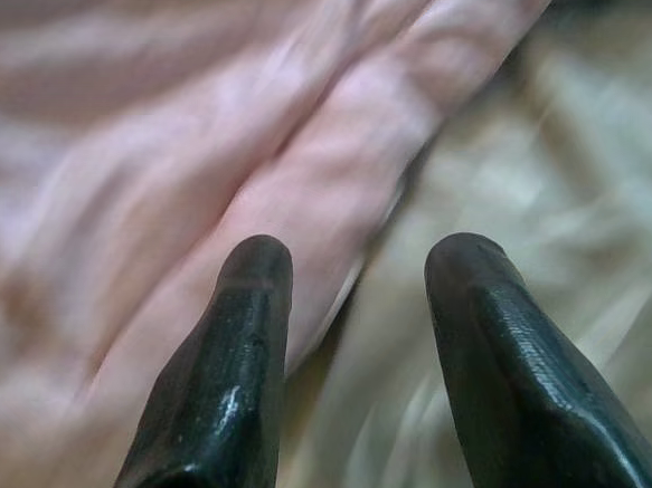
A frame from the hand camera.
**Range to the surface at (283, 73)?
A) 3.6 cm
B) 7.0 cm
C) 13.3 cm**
C)

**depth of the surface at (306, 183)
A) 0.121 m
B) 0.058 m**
A)

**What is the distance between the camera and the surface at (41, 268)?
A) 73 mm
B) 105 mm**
B)

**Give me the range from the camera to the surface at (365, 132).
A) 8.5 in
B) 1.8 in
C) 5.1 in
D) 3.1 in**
C)

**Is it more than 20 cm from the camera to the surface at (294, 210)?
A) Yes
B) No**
B)

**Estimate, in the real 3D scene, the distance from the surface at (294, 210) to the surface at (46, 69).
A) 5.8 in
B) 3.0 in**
B)

